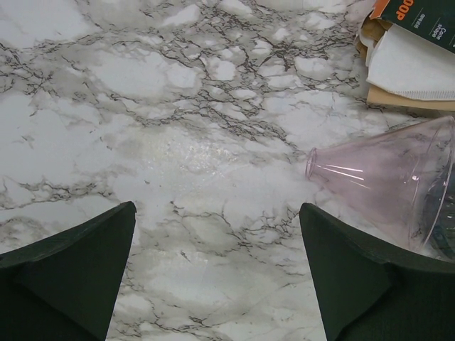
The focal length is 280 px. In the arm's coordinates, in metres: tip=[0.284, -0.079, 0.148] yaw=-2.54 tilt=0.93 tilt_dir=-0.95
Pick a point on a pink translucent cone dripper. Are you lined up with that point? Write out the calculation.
Pink translucent cone dripper: pixel (391, 175)
Going straight down, the gripper lands at: (227, 200)
Error right in the picture ≈ 0.165 m
Error up in the picture ≈ 0.024 m
Picture right, in the arm's axes = (cos(yaw), sin(yaw)) = (cos(-2.54), sin(-2.54)) = (-0.824, -0.566)
Picture up, in the arm's axes = (-sin(yaw), cos(yaw)) = (0.566, -0.824)
Move = error right × picture right + error up × picture up = 0.165 × (-0.824, -0.566) + 0.024 × (0.566, -0.824) = (-0.122, -0.113) m
Goal = tip + move = (0.284, -0.079) + (-0.122, -0.113) = (0.162, -0.192) m
Distance to move = √((-0.122)² + (-0.113)²) = 0.166 m
Lined up (within 0.02 m)? 0.166 ≥ 0.02, so no
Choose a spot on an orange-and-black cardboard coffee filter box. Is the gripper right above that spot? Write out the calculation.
Orange-and-black cardboard coffee filter box: pixel (429, 18)
Going straight down, the gripper lands at: (227, 200)
Error right in the picture ≈ 0.167 m
Error up in the picture ≈ 0.149 m
Picture right, in the arm's axes = (cos(yaw), sin(yaw)) = (cos(-2.54), sin(-2.54)) = (-0.824, -0.566)
Picture up, in the arm's axes = (-sin(yaw), cos(yaw)) = (0.566, -0.824)
Move = error right × picture right + error up × picture up = 0.167 × (-0.824, -0.566) + 0.149 × (0.566, -0.824) = (-0.053, -0.217) m
Goal = tip + move = (0.284, -0.079) + (-0.053, -0.217) = (0.231, -0.296) m
Distance to move = √((-0.053)² + (-0.217)²) = 0.223 m
Lined up (within 0.02 m)? 0.223 ≥ 0.02, so no
